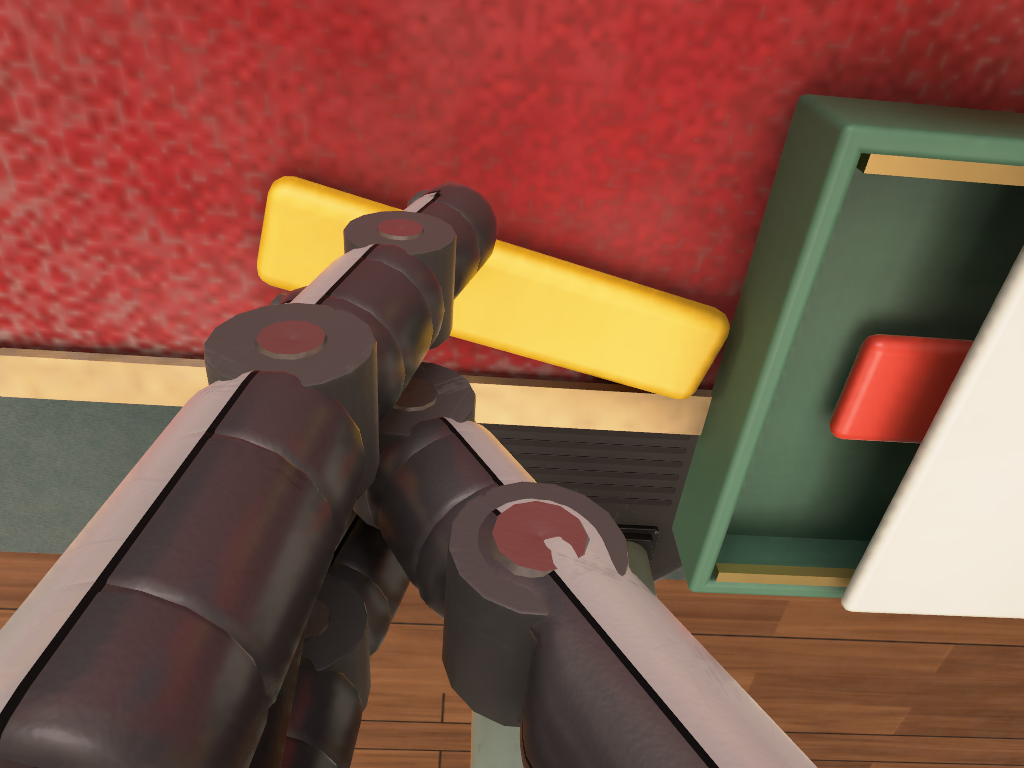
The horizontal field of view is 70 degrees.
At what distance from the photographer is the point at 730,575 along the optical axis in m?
0.235

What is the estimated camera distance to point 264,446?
0.063 m

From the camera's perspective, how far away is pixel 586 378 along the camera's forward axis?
228 mm

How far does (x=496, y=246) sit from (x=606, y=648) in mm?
135

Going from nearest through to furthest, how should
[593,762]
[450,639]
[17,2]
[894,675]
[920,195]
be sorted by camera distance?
1. [593,762]
2. [450,639]
3. [17,2]
4. [920,195]
5. [894,675]

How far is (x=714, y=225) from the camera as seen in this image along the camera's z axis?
0.198m

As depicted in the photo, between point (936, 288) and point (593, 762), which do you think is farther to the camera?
point (936, 288)

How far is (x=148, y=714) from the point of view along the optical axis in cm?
4.3

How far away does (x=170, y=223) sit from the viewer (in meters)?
0.194

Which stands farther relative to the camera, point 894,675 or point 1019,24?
point 894,675

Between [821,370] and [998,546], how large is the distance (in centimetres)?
7.3

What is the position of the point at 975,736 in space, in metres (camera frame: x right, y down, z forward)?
(1.143, 0.869, 1.797)

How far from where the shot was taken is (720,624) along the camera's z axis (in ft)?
5.014

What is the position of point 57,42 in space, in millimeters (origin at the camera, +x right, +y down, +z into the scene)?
(-105, -79, 169)

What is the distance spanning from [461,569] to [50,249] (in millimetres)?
177

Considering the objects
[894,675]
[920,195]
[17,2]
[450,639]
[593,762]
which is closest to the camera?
[593,762]

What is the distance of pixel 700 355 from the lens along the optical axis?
0.207 m

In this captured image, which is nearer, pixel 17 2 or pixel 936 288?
pixel 17 2

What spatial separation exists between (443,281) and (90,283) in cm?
14.7

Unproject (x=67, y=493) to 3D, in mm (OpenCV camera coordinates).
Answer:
(-770, 190, 1262)

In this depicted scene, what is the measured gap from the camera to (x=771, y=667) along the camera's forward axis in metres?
1.617

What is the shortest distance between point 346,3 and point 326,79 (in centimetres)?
1.8

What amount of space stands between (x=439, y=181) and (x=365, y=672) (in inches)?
4.95
